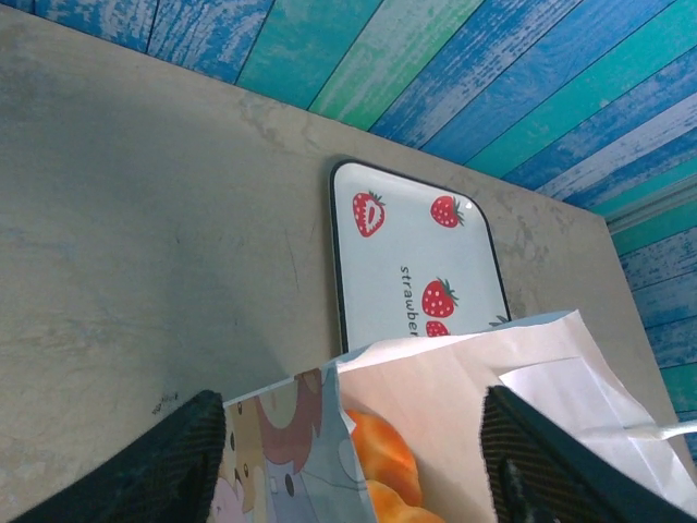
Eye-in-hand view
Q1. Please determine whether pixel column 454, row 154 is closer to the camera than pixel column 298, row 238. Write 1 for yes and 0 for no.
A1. 0

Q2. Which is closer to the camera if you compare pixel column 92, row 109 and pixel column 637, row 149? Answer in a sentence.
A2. In the depth comparison of pixel column 92, row 109 and pixel column 637, row 149, the closer one is pixel column 92, row 109.

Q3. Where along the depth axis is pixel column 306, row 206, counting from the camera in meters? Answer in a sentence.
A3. The depth of pixel column 306, row 206 is 0.462 metres.

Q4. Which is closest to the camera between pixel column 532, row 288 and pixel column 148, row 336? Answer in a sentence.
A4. In the comparison between pixel column 532, row 288 and pixel column 148, row 336, the closer to the camera is pixel column 148, row 336.

